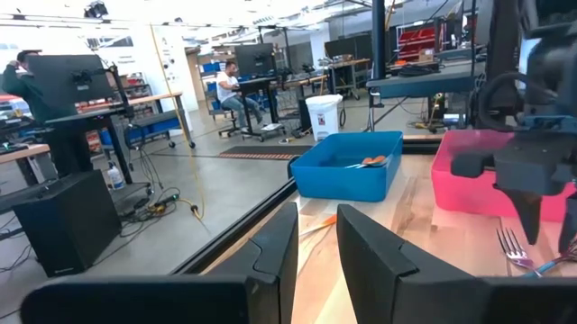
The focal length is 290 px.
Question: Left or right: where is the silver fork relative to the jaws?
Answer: Hmm, right.

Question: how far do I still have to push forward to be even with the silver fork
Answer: Roughly 19.6 cm ahead of the tips.

